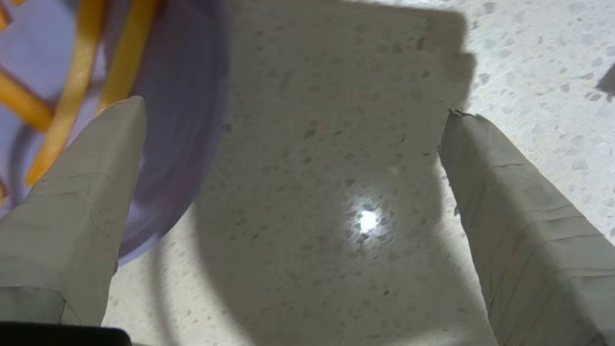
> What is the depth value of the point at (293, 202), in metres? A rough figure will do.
0.18
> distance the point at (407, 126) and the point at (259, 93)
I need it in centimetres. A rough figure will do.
6
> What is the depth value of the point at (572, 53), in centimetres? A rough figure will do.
15
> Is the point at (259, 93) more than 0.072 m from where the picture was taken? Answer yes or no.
Yes.
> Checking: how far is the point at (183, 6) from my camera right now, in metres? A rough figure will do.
0.15
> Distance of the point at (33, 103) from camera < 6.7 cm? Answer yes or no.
No.
